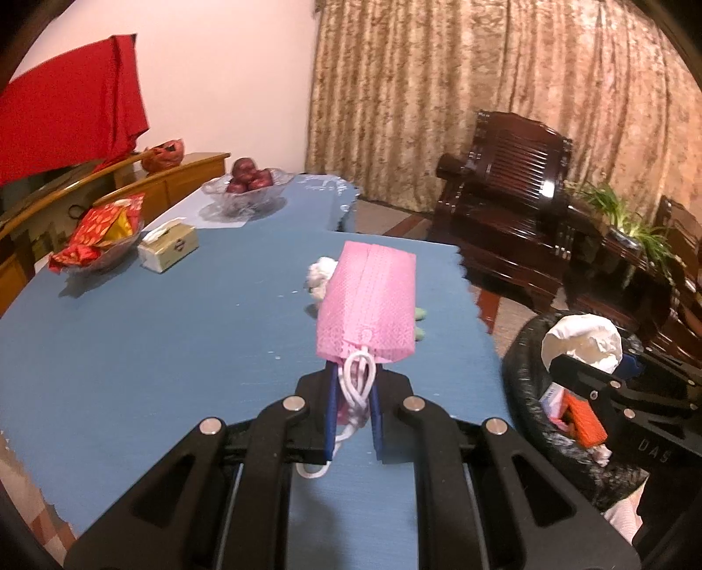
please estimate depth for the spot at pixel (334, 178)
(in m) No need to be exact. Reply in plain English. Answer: Roughly 1.04m from the viewpoint.
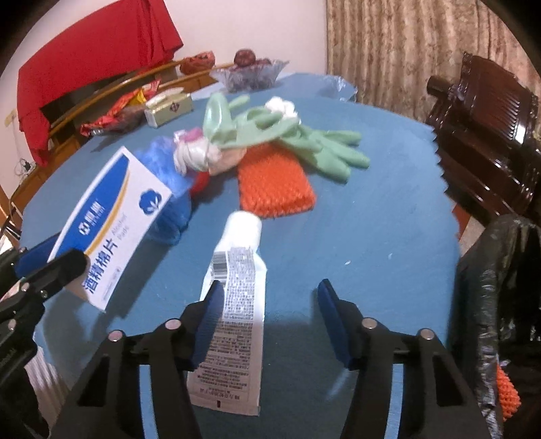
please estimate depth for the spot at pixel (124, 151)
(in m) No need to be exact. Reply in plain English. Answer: Roughly 0.11m from the viewpoint.
